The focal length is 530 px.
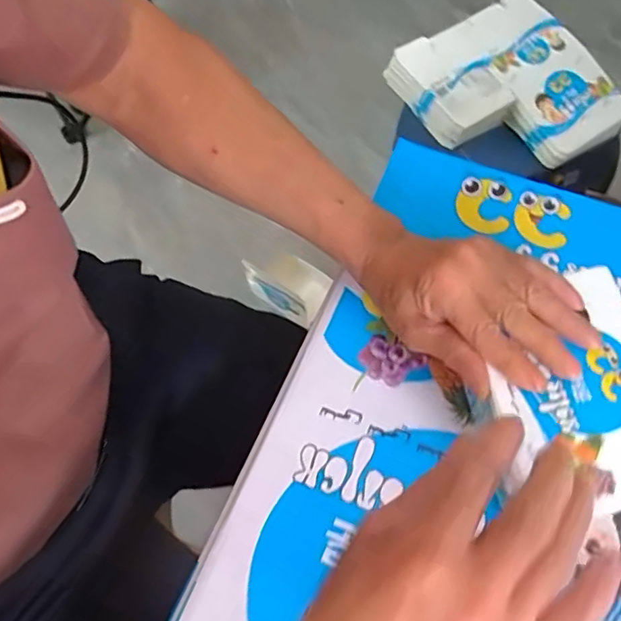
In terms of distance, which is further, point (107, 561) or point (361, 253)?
point (107, 561)

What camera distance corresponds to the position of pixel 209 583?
45.0 cm

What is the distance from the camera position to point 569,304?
1.027ft

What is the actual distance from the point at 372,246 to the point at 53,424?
8.92 inches

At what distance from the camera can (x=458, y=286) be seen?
12.35 inches

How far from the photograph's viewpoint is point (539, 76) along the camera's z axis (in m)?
0.719

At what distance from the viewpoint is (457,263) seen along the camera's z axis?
316 mm

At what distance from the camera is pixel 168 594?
1.541 feet

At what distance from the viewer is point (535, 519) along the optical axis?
0.678 feet

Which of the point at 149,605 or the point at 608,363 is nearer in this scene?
the point at 608,363

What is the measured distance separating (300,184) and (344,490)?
213 millimetres

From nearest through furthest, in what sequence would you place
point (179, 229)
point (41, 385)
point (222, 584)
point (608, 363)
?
point (608, 363)
point (41, 385)
point (222, 584)
point (179, 229)

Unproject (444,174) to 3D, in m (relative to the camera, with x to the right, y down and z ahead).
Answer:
(0.122, -0.124, 0.467)

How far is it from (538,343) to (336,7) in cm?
154.7

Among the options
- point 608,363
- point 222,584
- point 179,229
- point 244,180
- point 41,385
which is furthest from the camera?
point 179,229

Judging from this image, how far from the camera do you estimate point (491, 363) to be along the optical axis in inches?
12.34

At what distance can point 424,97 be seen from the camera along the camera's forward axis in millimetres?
729

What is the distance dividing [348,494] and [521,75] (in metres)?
0.648

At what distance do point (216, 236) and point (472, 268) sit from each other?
928mm

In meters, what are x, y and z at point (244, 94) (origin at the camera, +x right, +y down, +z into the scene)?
(-0.044, -0.151, 0.379)

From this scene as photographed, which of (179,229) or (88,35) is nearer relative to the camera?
(88,35)

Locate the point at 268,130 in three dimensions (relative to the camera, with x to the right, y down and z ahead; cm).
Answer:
(-2.7, -12.8, 38.1)

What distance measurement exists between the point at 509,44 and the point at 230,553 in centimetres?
73.0
